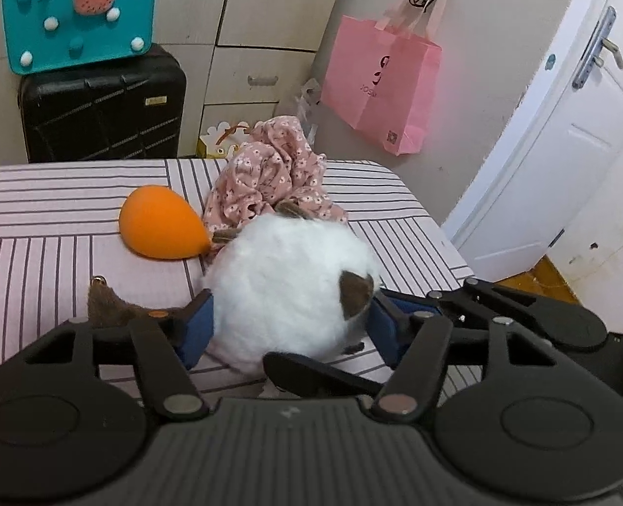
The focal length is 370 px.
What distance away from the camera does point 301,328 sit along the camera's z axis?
139 mm

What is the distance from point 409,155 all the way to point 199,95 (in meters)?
0.595

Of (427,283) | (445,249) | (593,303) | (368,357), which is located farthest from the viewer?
(593,303)

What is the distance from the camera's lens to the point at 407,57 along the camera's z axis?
2.251 ft

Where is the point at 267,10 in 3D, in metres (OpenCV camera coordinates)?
(-0.110, -0.644, 0.820)

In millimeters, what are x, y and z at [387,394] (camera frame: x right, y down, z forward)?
(15, 27, 65)

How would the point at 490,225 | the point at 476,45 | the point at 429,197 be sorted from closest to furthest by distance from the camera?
the point at 476,45 → the point at 429,197 → the point at 490,225

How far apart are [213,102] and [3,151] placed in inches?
24.66

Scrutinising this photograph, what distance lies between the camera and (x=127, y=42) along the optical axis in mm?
552

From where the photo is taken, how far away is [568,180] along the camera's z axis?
0.937 m

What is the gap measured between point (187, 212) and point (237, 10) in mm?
846

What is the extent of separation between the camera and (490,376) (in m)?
0.068

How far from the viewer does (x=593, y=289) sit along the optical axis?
1259mm

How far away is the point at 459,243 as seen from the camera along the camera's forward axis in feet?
2.962

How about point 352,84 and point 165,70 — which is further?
point 352,84

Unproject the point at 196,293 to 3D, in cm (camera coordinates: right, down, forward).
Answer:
(-6.3, 2.3, 19.5)

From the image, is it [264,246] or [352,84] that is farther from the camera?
[352,84]

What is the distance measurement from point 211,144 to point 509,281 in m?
1.283

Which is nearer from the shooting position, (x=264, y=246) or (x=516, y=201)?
(x=264, y=246)

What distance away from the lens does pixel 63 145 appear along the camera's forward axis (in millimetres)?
574

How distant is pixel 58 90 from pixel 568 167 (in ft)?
4.202

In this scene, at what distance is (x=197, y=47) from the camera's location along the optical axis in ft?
2.646

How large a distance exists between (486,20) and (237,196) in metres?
0.690
